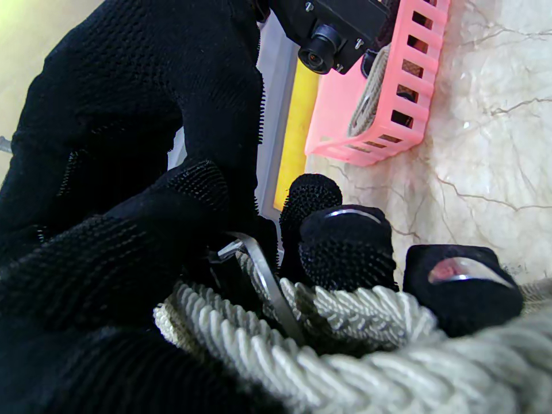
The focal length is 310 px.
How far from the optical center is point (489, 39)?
0.770ft

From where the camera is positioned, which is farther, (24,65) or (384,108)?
(24,65)

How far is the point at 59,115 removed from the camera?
4.17 inches

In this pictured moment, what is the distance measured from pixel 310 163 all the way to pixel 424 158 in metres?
0.351

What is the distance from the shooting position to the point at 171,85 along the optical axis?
10.5 cm

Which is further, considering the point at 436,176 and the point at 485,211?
the point at 436,176

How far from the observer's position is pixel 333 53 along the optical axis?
151 mm

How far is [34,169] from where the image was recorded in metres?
0.108

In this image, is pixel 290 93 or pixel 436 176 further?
pixel 290 93

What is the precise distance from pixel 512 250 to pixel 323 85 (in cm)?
28.5

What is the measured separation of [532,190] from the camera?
0.169 m

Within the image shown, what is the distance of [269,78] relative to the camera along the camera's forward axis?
27.55 inches

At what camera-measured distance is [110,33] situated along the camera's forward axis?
0.106 meters

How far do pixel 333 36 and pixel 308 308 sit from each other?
125mm

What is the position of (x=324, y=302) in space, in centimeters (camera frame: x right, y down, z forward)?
(1.2, 2.3, 7.5)

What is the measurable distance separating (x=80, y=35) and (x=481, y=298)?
0.450 ft

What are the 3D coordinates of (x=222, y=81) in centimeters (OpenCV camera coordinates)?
(-1.6, -3.9, 10.0)

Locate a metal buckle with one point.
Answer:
(267, 282)
